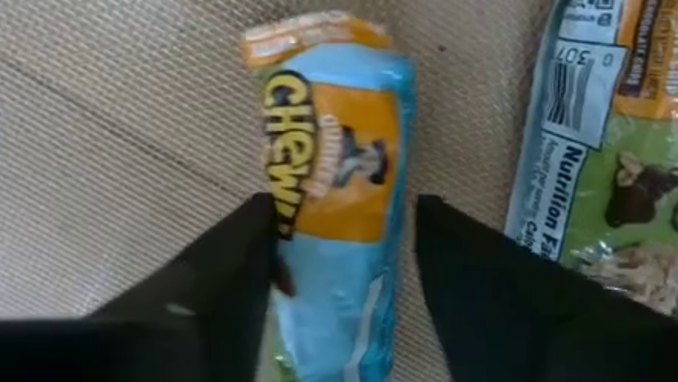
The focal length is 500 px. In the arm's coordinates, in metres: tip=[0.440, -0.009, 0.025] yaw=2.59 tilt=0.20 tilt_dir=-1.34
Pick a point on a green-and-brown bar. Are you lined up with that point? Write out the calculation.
Green-and-brown bar: pixel (640, 91)
Going straight down, the gripper lands at: (345, 214)
Gap right in the image ≈ 0.054 m
Gap up in the image ≈ 0.029 m
Image right, in the arm's axes = (cos(yaw), sin(yaw)) = (cos(2.59), sin(2.59)) = (-0.852, 0.524)
Image up, in the arm's axes = (-sin(yaw), cos(yaw)) = (-0.524, -0.852)
Move = gap right × image right + gap up × image up = 0.054 × (-0.852, 0.524) + 0.029 × (-0.524, -0.852) = (-0.061, 0.004) m
New position = tip + move = (0.440, -0.009) + (-0.061, 0.004) = (0.379, -0.005) m
Length of the move = √((-0.061)² + 0.004²) = 0.061 m
Lined up (within 0.02 m)? 0.061 ≥ 0.02, so no
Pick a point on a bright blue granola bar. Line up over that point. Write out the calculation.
Bright blue granola bar: pixel (334, 179)
Going straight down, the gripper lands at: (345, 214)
Gap right in the image ≈ -0.001 m
Gap up in the image ≈ 0.013 m
Image right, in the arm's axes = (cos(yaw), sin(yaw)) = (cos(2.59), sin(2.59)) = (-0.852, 0.524)
Image up, in the arm's axes = (-sin(yaw), cos(yaw)) = (-0.524, -0.852)
Move = gap right × image right + gap up × image up = -0.001 × (-0.852, 0.524) + 0.013 × (-0.524, -0.852) = (-0.006, -0.012) m
New position = tip + move = (0.440, -0.009) + (-0.006, -0.012) = (0.434, -0.021) m
Length of the move = √((-0.006)² + (-0.012)²) = 0.013 m
Lined up to begin with (within 0.02 m)? 0.013 < 0.02, so yes
